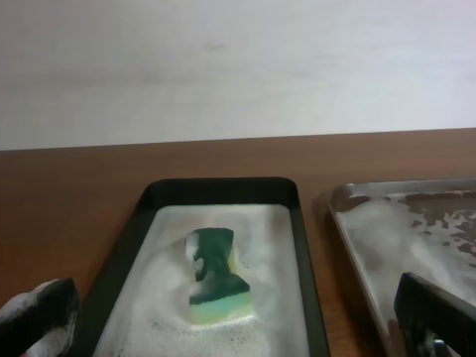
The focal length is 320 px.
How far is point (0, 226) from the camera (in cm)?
42.0
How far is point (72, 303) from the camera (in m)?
0.092
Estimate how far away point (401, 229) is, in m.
0.370
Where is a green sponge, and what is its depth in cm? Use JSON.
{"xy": [222, 301], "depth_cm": 26.6}
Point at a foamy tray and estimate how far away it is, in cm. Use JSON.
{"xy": [134, 321], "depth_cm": 28.0}
